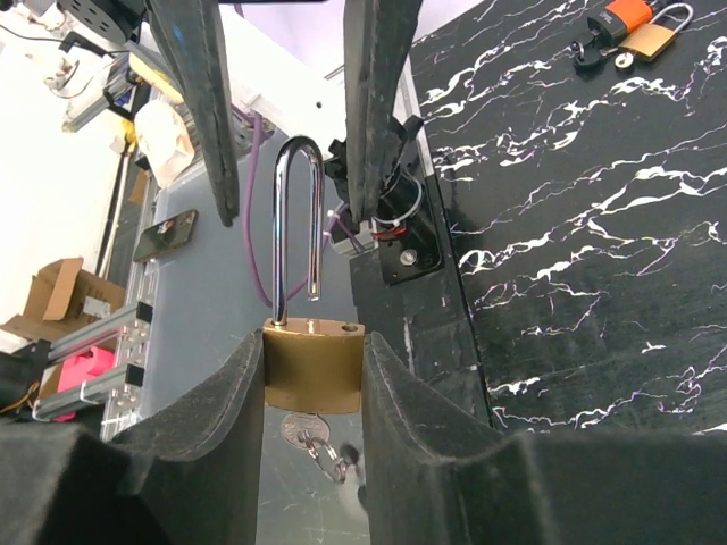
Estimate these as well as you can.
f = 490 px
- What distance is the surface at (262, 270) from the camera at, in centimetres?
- Somewhere near 67.6 cm.
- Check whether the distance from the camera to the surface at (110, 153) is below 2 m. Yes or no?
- no
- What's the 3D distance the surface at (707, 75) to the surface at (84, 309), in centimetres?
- About 217.4 cm apart.
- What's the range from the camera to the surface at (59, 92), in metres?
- I'd say 1.185 m.
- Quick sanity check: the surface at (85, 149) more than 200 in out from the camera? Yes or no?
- no
